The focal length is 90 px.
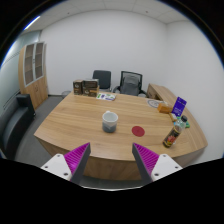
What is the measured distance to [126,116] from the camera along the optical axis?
0.665 metres

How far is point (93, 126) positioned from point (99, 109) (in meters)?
0.195

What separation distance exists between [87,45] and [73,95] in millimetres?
1506

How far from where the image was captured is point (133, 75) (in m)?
1.568

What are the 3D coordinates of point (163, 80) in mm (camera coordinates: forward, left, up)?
(1767, -1241, 756)

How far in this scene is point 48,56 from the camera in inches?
60.69

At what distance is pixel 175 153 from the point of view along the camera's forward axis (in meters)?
0.398

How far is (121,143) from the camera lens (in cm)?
46.2

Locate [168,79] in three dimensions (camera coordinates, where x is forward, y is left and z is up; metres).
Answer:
(1.552, -1.246, 0.713)

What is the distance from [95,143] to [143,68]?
6.395 ft

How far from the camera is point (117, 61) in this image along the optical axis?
173.6cm

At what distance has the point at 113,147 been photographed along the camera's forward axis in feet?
1.434

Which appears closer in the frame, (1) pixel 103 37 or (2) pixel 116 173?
(2) pixel 116 173

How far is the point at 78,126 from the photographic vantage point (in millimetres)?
528

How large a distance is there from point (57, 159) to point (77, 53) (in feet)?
7.385

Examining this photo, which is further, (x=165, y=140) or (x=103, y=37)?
(x=103, y=37)

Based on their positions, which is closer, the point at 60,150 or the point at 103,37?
the point at 60,150
